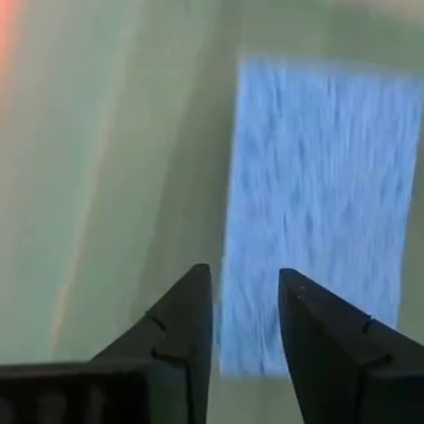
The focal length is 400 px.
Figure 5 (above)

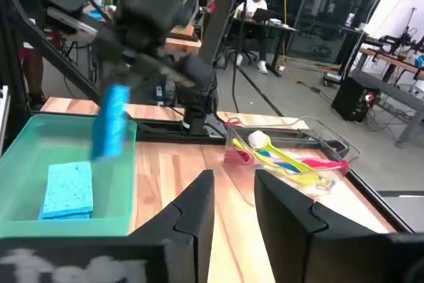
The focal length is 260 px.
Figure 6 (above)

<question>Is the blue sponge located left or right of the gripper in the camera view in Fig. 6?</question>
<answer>Left</answer>
